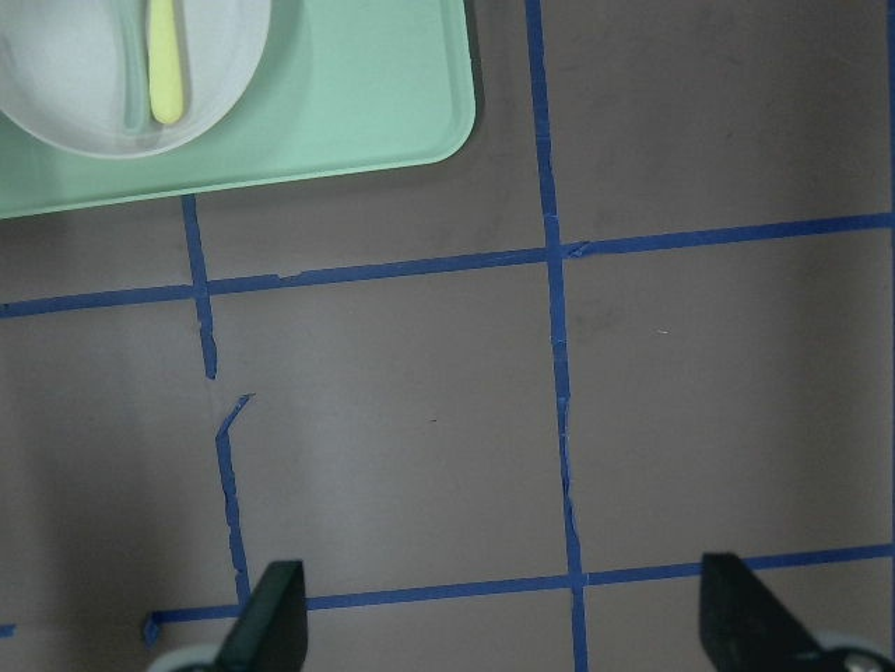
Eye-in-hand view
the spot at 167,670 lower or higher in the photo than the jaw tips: lower
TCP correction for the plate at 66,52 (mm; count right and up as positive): -266, 216
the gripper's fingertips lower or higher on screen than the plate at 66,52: lower
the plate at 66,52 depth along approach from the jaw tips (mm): 283
